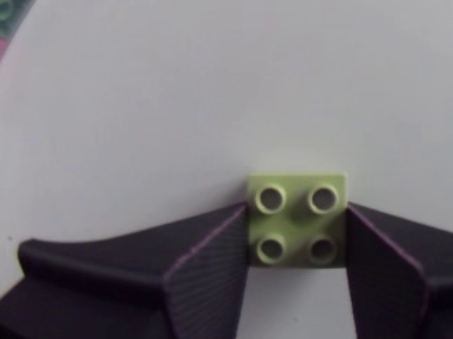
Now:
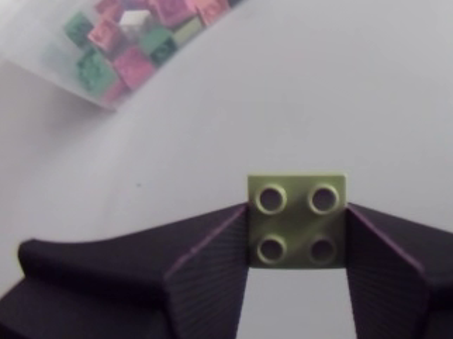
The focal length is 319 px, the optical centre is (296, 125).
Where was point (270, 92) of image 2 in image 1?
[168, 41]
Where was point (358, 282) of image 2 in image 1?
on the gripper
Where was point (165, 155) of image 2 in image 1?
[24, 189]
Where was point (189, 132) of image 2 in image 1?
[45, 146]
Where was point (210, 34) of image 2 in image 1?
out of view
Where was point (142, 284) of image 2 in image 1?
on the gripper
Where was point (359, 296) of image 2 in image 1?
on the gripper
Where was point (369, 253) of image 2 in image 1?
on the gripper
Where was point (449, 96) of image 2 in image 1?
out of view
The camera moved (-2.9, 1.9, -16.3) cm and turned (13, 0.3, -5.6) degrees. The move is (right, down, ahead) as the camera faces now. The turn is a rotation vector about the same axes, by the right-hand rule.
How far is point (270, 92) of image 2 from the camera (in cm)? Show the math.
Match in image 1: (168, 41)
Lens distortion: too large to triangulate
Depth by eye ≈ 29.3 cm
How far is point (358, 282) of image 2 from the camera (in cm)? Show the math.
Match in image 1: it moves with the camera, so can't triangulate
Depth by eye ≈ 8.6 cm
